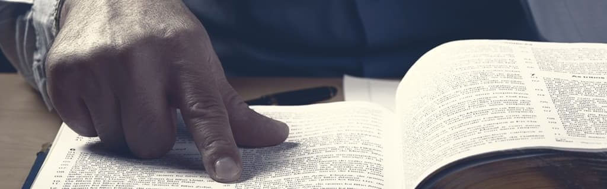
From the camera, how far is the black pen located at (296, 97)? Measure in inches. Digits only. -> 23.0
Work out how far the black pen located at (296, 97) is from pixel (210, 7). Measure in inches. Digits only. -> 3.4
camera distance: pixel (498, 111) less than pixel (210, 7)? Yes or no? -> Yes.
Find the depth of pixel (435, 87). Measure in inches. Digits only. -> 19.7
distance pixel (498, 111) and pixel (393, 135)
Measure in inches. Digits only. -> 2.6
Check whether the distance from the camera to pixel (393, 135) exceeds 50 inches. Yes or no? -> No.
